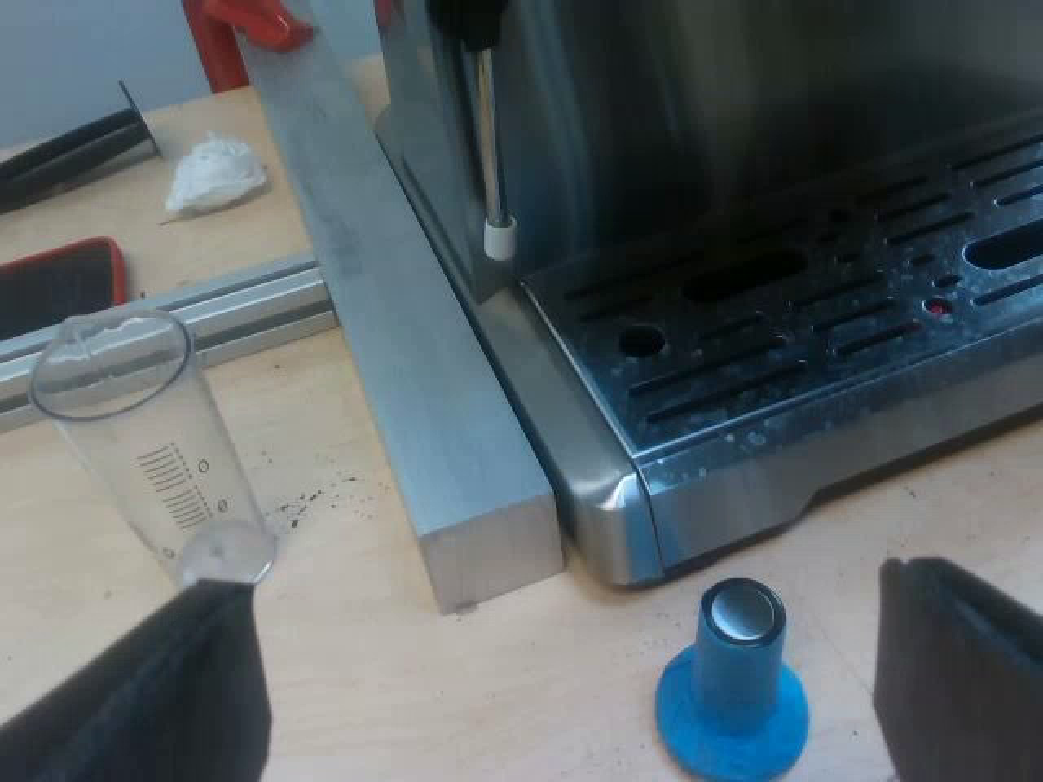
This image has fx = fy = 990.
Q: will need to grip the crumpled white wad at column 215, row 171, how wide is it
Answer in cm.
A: 5.3 centimetres
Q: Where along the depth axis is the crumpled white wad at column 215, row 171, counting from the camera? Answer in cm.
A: 56.7 centimetres
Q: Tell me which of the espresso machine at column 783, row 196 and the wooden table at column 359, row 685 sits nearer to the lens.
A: The wooden table
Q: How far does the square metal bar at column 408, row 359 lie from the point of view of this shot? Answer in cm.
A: 40.6 centimetres
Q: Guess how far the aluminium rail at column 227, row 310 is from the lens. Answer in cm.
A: 47.6 centimetres
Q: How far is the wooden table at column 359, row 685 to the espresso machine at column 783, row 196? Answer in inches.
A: 10.9 inches
